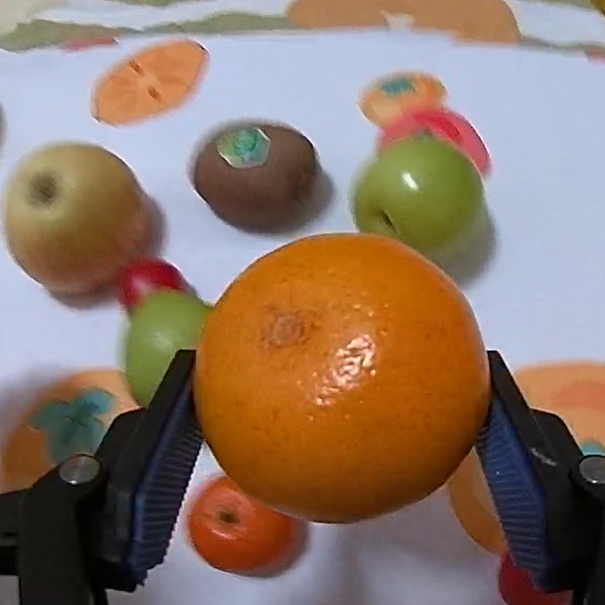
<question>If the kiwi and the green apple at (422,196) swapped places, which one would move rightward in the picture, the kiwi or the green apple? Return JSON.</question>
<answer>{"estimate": "the kiwi"}</answer>
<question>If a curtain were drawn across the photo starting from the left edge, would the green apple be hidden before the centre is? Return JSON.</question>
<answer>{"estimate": "no"}</answer>
